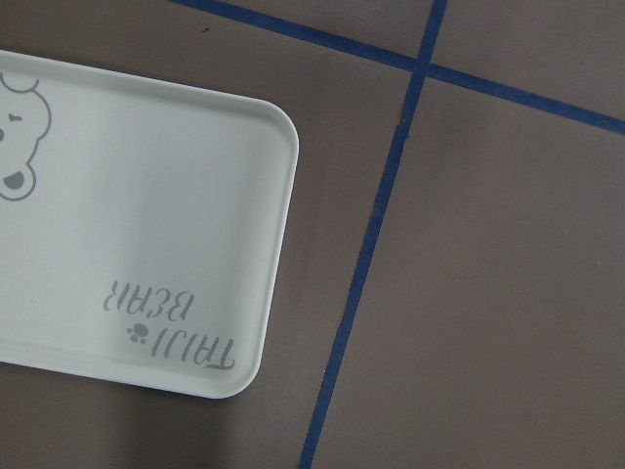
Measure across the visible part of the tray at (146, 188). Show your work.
Actual span ~ 22.7 cm
Edge pixels: (99, 378), (153, 79)
Apparent span = sqrt((153 - 99)**2 + (378 - 79)**2) = 304 px
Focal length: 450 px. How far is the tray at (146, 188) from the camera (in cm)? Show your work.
Distance = focal length * actual span / apparent span = 450 * 22.7 / 304 = 33.6 cm
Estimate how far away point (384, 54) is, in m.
0.334
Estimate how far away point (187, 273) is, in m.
0.342
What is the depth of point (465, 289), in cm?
35.1
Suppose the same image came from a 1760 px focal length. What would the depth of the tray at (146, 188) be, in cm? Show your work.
Distance = focal length * actual span / apparent span = 1760 * 22.7 / 304 = 131.4 cm
